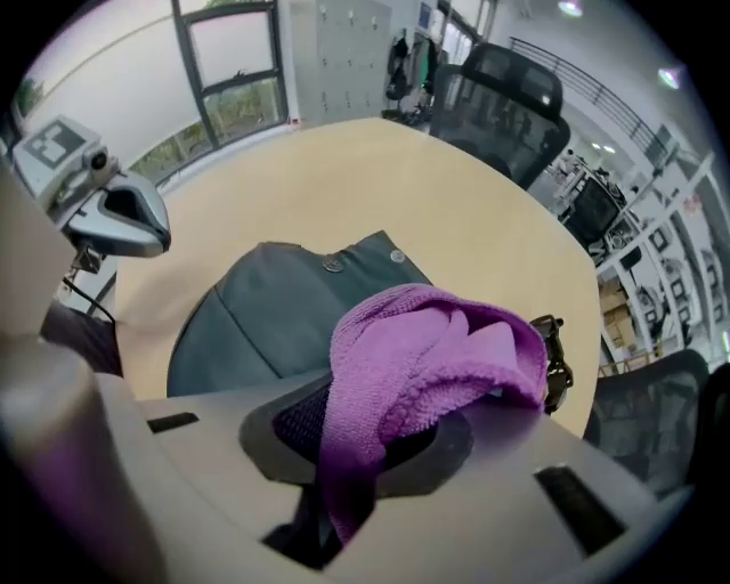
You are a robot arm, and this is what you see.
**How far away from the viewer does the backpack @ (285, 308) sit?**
Depth: 11.7 centimeters.

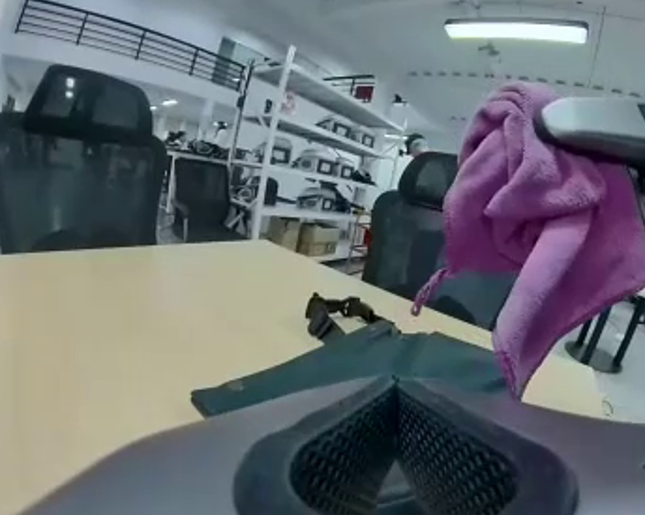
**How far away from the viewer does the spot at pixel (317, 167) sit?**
Depth: 268.2 centimeters.

